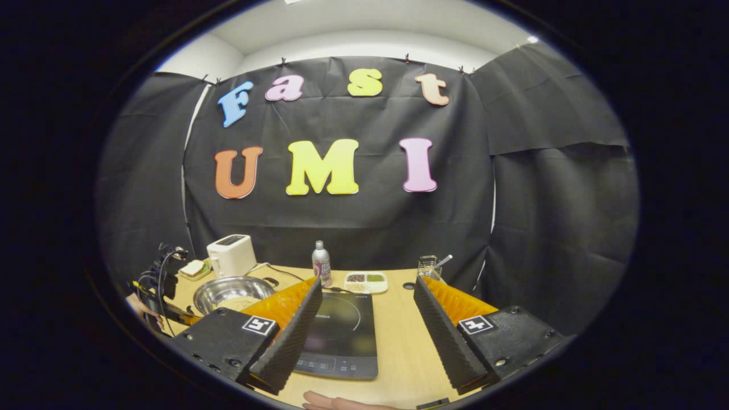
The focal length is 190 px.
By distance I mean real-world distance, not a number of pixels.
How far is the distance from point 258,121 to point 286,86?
31.4 cm

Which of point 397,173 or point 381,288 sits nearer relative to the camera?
point 381,288

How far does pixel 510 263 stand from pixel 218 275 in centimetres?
128.1

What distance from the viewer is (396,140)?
2.773ft

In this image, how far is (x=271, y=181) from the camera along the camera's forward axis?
0.826 metres

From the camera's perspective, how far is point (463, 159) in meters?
0.813

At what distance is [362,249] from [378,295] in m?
0.347

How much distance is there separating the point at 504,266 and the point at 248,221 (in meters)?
1.350

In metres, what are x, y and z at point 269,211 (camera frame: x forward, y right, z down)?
(0.838, -0.490, 0.013)

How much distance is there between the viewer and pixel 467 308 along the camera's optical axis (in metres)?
0.084

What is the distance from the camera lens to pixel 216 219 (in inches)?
31.82

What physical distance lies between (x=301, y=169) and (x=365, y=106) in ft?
1.692

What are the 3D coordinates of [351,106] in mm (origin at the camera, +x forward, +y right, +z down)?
(841, -83, -630)

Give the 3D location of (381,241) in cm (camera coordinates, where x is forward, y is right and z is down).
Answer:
(87.0, 7.1, 17.4)

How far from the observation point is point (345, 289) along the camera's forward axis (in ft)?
1.912

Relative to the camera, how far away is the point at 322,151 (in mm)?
856

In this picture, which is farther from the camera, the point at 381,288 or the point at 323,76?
the point at 323,76

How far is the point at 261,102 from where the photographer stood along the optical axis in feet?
2.585

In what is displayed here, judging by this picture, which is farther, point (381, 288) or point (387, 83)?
point (387, 83)

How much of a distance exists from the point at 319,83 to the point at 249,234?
3.479ft

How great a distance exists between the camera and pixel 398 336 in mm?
339
